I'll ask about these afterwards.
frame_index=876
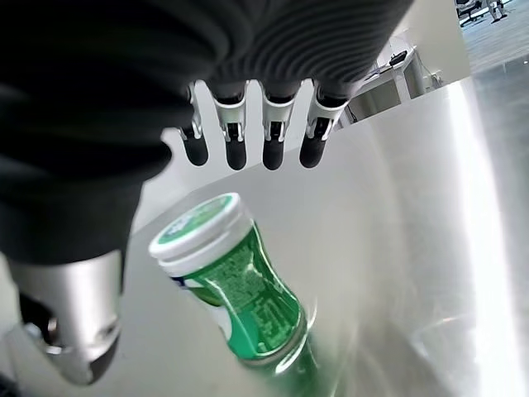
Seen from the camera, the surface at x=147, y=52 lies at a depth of 0.045 meters.
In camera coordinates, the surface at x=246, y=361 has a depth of 0.154 meters.
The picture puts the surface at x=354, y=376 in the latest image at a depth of 0.129 meters.
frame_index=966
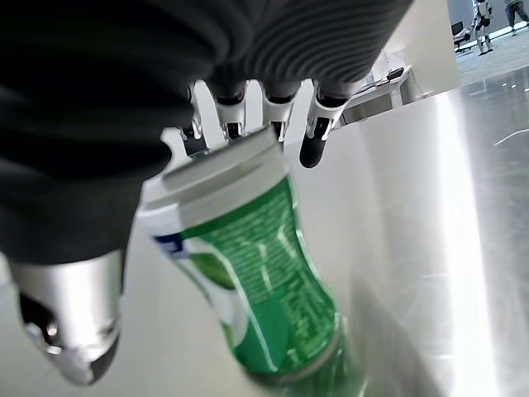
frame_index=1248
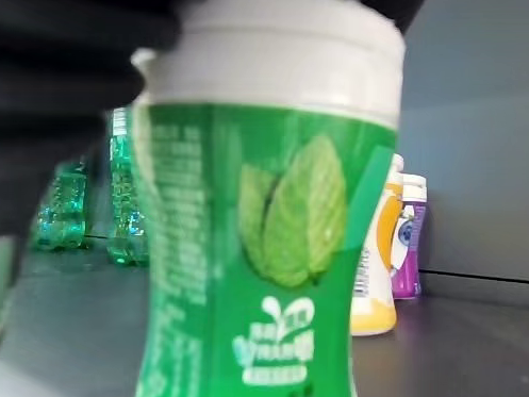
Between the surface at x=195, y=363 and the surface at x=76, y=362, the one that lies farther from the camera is the surface at x=76, y=362.
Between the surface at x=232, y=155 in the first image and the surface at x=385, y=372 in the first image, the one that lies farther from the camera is the surface at x=232, y=155 in the first image.
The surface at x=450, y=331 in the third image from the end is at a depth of 0.124 meters.
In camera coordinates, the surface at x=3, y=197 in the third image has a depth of 0.052 meters.
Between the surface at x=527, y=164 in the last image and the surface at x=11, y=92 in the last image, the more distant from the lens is the surface at x=527, y=164 in the last image.
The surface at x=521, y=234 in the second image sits 0.113 meters from the camera.
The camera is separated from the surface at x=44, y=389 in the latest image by 0.097 meters.
